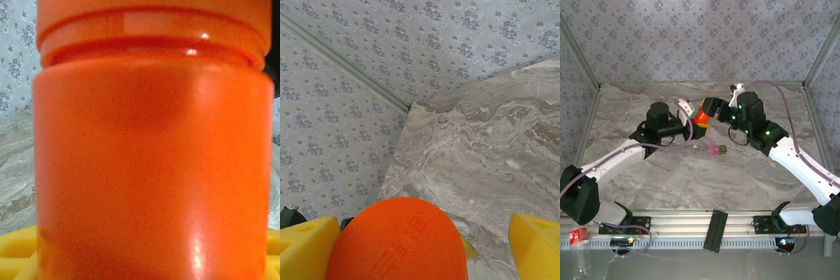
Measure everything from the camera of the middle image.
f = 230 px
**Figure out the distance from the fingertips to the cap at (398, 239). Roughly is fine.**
13 millimeters

